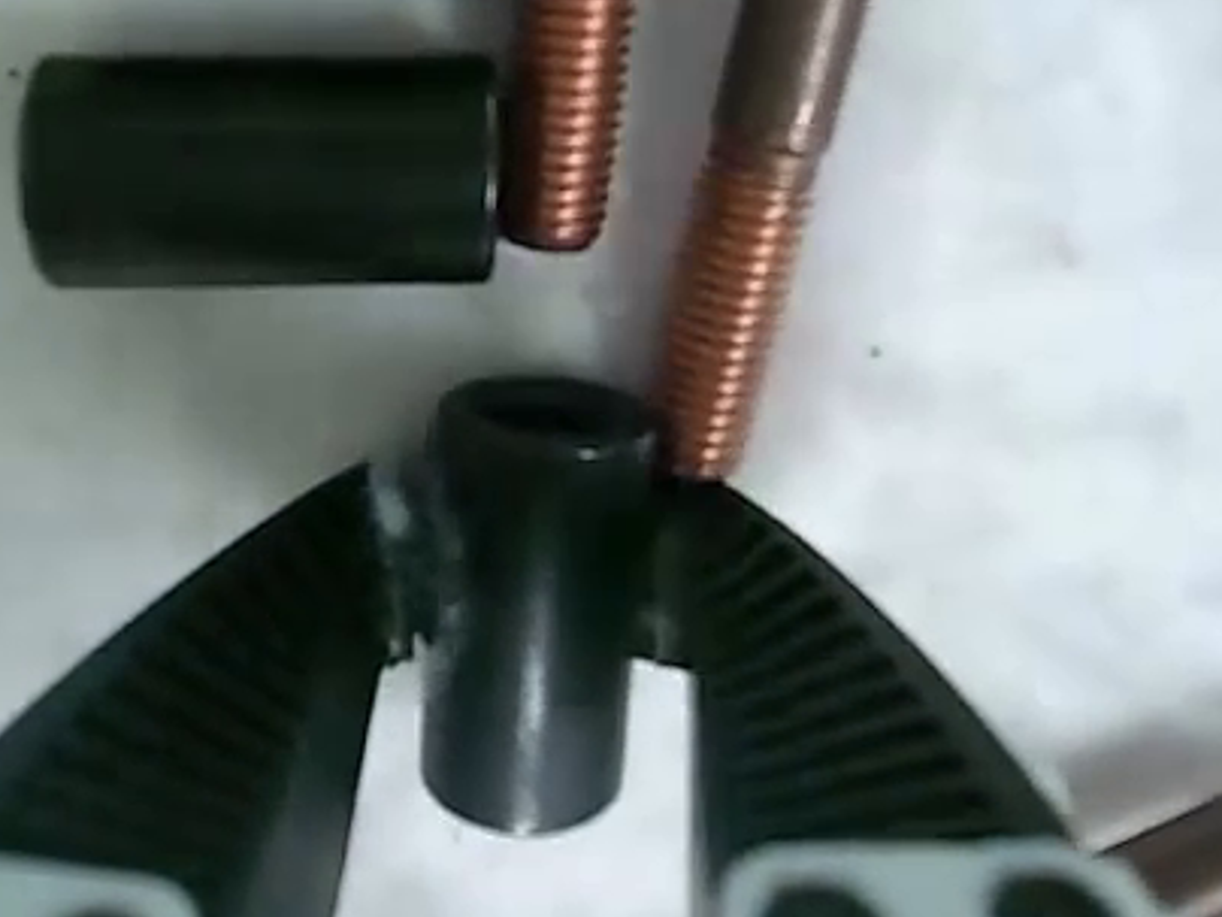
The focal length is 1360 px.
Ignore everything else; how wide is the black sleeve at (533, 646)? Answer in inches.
about 0.8 inches
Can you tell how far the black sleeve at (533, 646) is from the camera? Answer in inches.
about 4.1 inches
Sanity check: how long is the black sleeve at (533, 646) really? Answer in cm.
about 3.6 centimetres
